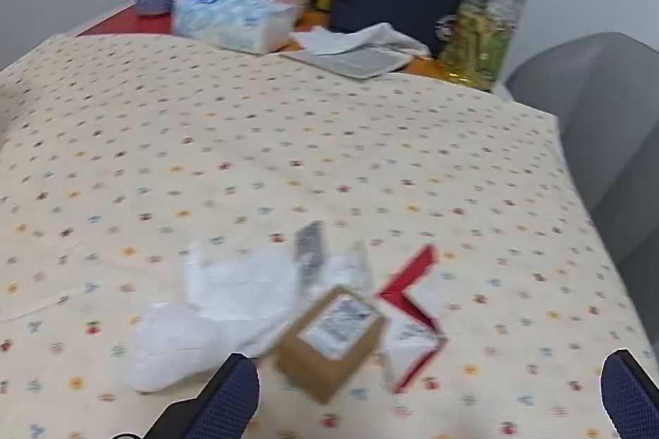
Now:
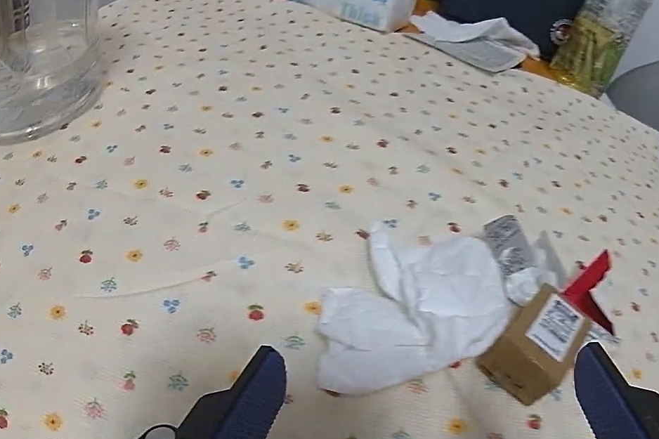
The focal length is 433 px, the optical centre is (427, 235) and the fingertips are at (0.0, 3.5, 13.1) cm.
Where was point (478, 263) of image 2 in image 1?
[271, 270]
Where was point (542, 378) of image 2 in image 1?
[319, 377]
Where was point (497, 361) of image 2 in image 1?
[283, 361]
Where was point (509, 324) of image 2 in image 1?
[291, 326]
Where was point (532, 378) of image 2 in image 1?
[311, 377]
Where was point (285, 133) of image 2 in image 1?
[141, 168]
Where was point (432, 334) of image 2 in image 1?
[206, 338]
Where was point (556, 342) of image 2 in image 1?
[335, 341]
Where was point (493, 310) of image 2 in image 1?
[276, 313]
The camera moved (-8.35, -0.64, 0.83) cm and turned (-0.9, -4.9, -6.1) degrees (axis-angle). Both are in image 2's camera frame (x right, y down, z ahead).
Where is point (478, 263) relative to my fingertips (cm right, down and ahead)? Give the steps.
Match in image 1: (271, 270)
Lens distortion: small
With the camera's turn undone = (271, 270) rotated by (0.9, 4.9, 6.1) degrees = (309, 248)
Parallax in x = 309 − 478 = -169 px
Pixels from centre = 309 − 427 = -118 px
Depth = (focal length × move right − pixels from centre × move ahead) / parallax = (433 × (-8.35) − (-118) × 0.83) / (-169) = (-3615.55 − (-97.94)) / (-169) = -3517.61 / (-169) = 20.8 cm
Right of the camera = (x − centre x) × depth / focal length = (478 − 427) × 20.8 / 433 = 2.4 cm
Down from the camera = (y − centre y) × depth / focal length = (263 − 235) × 20.8 / 433 = 1.3 cm
Offset = (right, down, depth) − fingertips = (2.4, 1.3, 20.8) − (0.0, 3.5, 13.1) = (2.4, -2.2, 7.7) cm
If I closed now, would that point be between the fingertips? no
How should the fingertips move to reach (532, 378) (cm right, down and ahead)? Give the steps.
Match in image 1: (311, 377)
Lens distortion: too large to triangulate
Estimated depth ≈ 16.8 cm
Right of the camera ≈ 4.3 cm
Down from the camera ≈ 5.9 cm
Offset = (right, down, depth) − fingertips = (4.3, 5.9, 16.8) − (0.0, 3.5, 13.1) = (4.3, 2.4, 3.7) cm
If I closed now, would that point be between the fingertips? no
